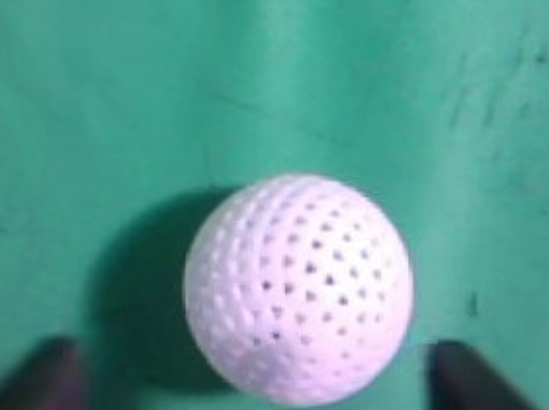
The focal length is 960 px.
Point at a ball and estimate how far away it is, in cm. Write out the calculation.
Position in the image: (299, 289)
Opposite edges: (297, 174), (297, 407)
Span in the image = 407 - 174 = 233 px
True span ≈ 4.0 cm
Depth = focal length * true span / span in the image = 960 * 4.0 / 233 = 16.5 cm
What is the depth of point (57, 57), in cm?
19.5
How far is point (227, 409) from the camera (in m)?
0.197
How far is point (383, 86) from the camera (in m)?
0.192
